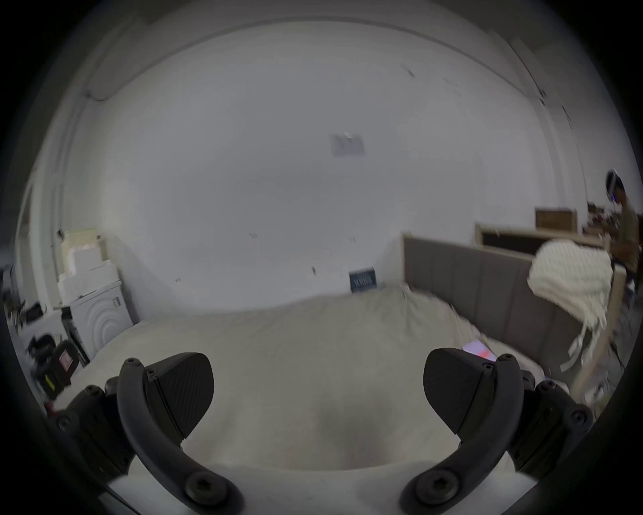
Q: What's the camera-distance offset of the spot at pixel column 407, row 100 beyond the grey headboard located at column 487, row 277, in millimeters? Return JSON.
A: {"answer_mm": 569}
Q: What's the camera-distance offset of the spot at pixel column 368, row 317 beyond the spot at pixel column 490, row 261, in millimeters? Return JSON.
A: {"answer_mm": 349}
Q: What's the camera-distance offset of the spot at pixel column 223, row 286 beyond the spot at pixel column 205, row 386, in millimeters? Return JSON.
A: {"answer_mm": 1077}
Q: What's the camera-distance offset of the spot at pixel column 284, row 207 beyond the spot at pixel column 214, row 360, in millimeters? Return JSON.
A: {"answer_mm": 502}
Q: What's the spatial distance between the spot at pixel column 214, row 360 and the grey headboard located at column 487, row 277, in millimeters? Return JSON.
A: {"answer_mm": 1064}
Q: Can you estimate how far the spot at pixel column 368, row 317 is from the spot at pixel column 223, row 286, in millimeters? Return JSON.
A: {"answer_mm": 924}
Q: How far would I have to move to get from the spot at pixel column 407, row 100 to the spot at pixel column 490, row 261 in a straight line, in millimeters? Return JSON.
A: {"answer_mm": 1378}
